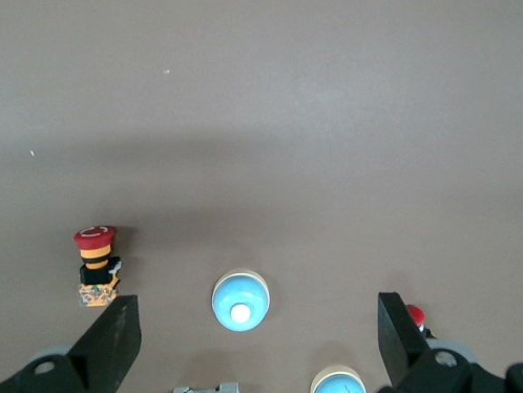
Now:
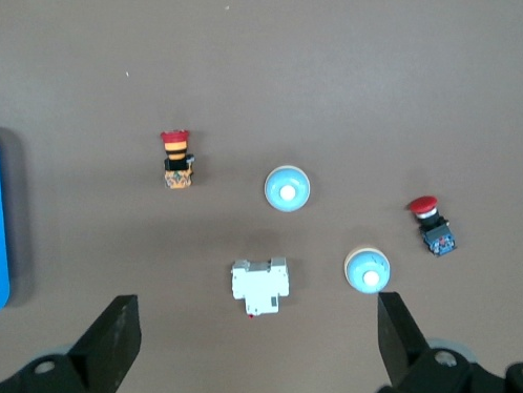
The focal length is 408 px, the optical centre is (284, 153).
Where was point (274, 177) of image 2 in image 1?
[224, 288]
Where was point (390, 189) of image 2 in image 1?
[367, 297]
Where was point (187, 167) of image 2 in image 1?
[110, 279]
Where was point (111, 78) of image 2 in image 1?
[10, 157]
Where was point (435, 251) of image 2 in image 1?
hidden
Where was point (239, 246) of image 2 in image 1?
[179, 370]
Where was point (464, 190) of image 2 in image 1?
[455, 296]
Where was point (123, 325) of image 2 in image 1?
on the gripper
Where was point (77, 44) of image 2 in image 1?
out of view
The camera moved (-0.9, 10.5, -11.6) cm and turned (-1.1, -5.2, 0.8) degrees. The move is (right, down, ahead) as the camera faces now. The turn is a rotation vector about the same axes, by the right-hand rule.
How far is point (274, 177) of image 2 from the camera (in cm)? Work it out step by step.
Match in image 1: (224, 288)
Lens distortion: small
Without the rotation = (224, 288) rotated by (1.1, 5.2, -0.8) degrees = (263, 279)
Disparity in y = 279 - 177 = 102 px
Pixels from centre = 279 - 153 = 126 px
Depth = (focal length * move down - pixels from centre * move ahead) / disparity = (408 * 10.5 - 126 * (-11.6)) / 102 = (4284 - (-1461.6)) / 102 = 5745.6 / 102 = 56.3 cm
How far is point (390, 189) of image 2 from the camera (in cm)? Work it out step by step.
Match in image 1: (367, 297)
Lens distortion: small
Without the rotation = (367, 297) rotated by (1.1, 5.2, -0.8) degrees = (408, 290)
Disparity in y = 290 - 189 = 101 px
Pixels from centre = 290 - 153 = 137 px
Depth = (focal length * move down - pixels from centre * move ahead) / disparity = (408 * 10.5 - 137 * (-11.6)) / 101 = (4284 - (-1589.2)) / 101 = 5873.2 / 101 = 58.2 cm
